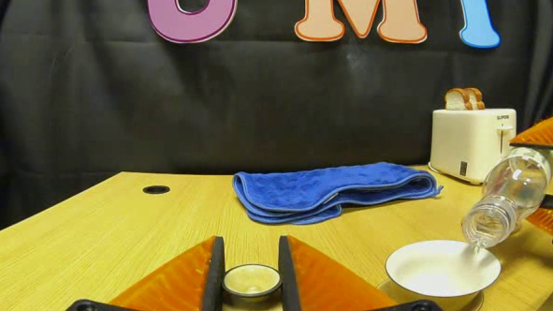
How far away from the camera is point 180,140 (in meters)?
0.681

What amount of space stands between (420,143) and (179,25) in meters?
0.672

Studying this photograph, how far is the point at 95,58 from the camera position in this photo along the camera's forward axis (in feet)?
1.915

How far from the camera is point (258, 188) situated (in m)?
0.520

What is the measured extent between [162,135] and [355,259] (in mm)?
544

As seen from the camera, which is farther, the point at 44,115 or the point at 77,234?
the point at 44,115

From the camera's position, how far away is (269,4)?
1.941 feet

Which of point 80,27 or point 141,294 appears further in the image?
point 80,27

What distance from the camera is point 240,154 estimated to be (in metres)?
0.692

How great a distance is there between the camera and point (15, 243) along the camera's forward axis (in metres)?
0.245

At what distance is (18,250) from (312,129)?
61.6 centimetres

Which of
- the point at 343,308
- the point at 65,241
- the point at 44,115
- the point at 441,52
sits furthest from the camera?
the point at 441,52

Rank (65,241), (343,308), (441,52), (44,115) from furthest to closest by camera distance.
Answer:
(441,52)
(44,115)
(65,241)
(343,308)

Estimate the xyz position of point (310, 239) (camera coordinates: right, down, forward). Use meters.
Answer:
(0.044, 0.122, 0.369)

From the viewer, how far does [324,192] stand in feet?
1.512

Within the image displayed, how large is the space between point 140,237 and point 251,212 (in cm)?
17.2

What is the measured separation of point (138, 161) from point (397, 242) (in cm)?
60.6

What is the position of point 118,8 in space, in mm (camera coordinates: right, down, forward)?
(-381, -389, 565)

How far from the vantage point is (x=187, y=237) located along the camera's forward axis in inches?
14.07

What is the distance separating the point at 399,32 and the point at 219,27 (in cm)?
43.0

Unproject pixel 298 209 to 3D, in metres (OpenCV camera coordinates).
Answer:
(0.032, 0.089, 0.428)

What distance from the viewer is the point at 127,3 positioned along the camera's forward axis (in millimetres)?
568

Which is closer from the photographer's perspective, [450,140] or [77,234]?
[77,234]
